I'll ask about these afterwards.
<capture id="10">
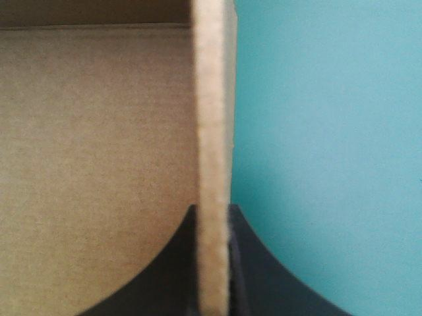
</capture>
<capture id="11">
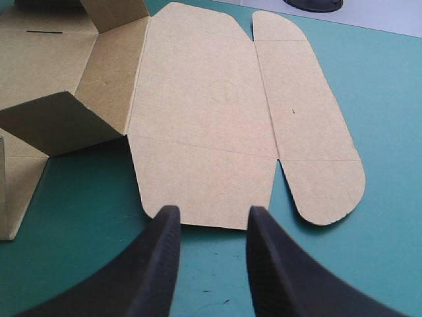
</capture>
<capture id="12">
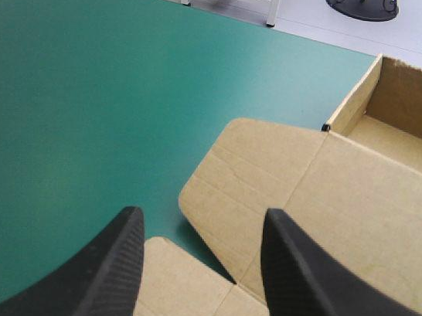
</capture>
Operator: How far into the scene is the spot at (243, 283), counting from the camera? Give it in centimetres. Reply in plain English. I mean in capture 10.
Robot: 7.1 cm or so.
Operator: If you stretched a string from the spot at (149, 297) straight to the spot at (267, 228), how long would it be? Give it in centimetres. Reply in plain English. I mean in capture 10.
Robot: Straight line: 23.4 cm.
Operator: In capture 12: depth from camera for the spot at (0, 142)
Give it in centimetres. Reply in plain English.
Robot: The spot at (0, 142) sits about 47.7 cm away.
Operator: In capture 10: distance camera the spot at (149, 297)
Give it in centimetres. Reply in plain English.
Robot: 6.5 cm from the camera.
